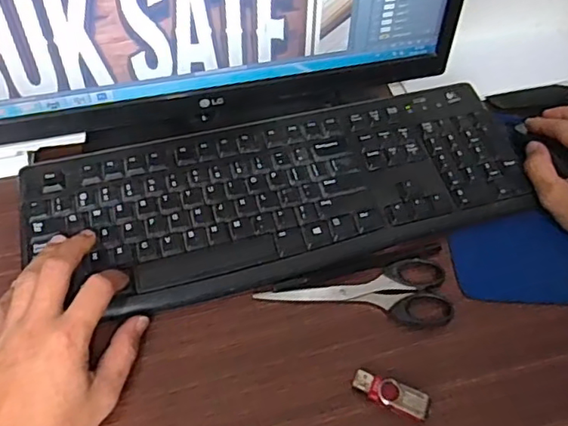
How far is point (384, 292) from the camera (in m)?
0.445
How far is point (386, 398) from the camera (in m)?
0.386
